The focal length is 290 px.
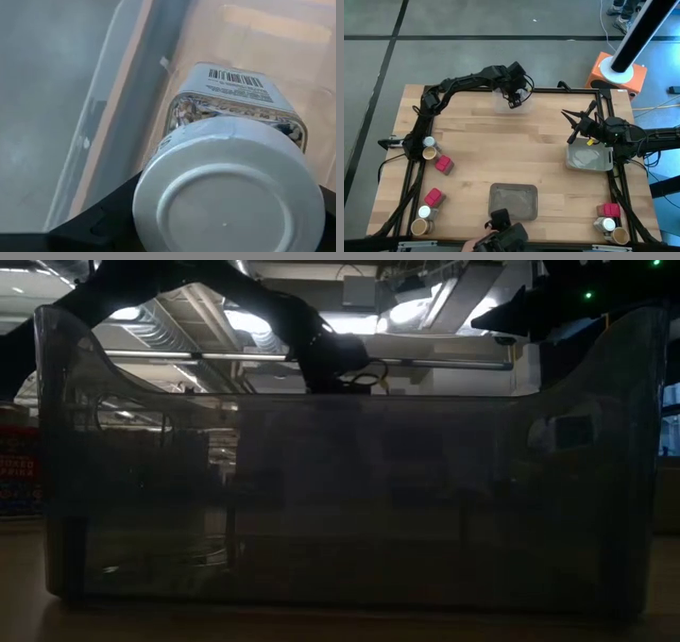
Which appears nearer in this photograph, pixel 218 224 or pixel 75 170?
pixel 218 224

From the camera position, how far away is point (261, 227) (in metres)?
0.06

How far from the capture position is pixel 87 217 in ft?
0.23

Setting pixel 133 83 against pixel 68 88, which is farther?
pixel 68 88

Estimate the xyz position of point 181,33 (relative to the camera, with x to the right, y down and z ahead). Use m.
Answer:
(0.010, -0.065, 0.206)

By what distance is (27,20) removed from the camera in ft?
4.11

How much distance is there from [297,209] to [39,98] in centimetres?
126.7

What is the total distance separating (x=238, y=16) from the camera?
0.649ft

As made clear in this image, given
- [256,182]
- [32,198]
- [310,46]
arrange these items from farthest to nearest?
[32,198] → [310,46] → [256,182]

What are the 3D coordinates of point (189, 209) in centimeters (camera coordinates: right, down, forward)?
(0.5, 1.9, 6.5)

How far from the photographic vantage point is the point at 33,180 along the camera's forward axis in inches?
46.17

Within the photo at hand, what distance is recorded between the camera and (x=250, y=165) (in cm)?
6.2

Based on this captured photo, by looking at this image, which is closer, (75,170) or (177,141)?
(177,141)

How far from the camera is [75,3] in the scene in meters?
1.21

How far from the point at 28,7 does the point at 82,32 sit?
0.28 m

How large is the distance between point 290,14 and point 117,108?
0.13 metres

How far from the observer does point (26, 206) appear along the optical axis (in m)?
1.17

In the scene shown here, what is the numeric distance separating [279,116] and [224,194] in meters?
0.03

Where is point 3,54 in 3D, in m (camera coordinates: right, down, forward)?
(-0.694, -0.301, 1.264)

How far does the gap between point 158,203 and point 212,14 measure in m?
0.17

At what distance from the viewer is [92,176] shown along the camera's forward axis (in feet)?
0.64

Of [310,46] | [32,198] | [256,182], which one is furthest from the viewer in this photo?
[32,198]

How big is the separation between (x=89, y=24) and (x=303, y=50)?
1128mm
